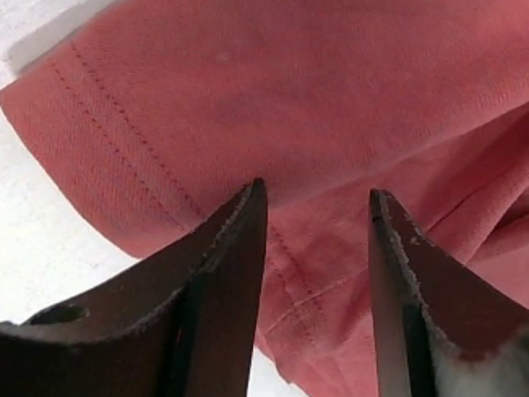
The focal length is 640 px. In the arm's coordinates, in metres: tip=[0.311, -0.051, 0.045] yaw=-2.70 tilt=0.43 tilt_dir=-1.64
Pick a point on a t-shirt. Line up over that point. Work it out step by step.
T-shirt: at (474, 25)
Spot straight below the gripper: (306, 167)
Error right in the picture ≈ 0.044 m
Error up in the picture ≈ 0.033 m
Picture right, in the arm's axes = (cos(yaw), sin(yaw)) = (cos(-2.70), sin(-2.70)) = (-0.904, -0.427)
Picture up, in the arm's axes = (-sin(yaw), cos(yaw)) = (0.427, -0.904)
Move = error right × picture right + error up × picture up = 0.044 × (-0.904, -0.427) + 0.033 × (0.427, -0.904) = (-0.026, -0.049) m
Goal = tip + move = (0.311, -0.051) + (-0.026, -0.049) = (0.285, -0.100) m
Distance to move = √((-0.026)² + (-0.049)²) = 0.055 m
Lined up to begin with (within 0.02 m)? 0.055 ≥ 0.02, so no
